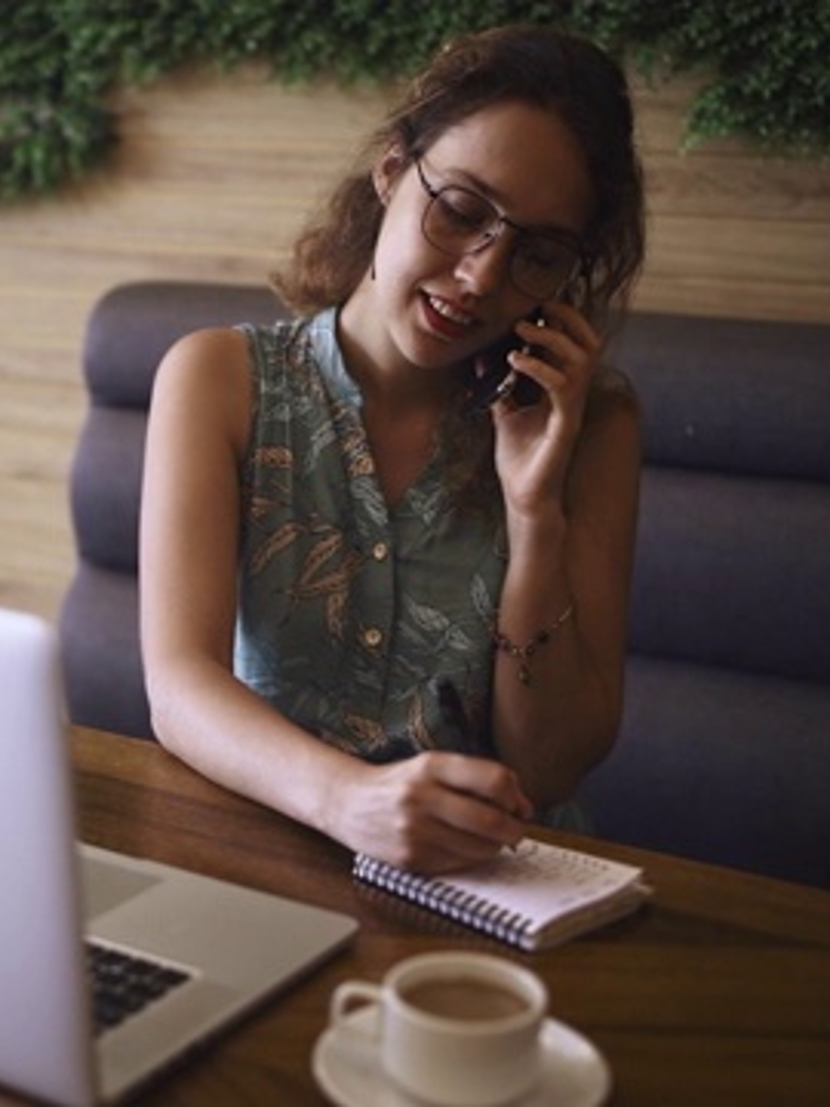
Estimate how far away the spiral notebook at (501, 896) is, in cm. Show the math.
Edges: (356, 854), (617, 920)
Real size: about 18.8 cm
Size in the image = sqrt((617 - 356)^2 + (920 - 854)^2) = 269 px
Focal length: about 1810 px
Distance from the camera = focal length * real size / size in the image = 1810 * 18.8 / 269 = 126.5 cm
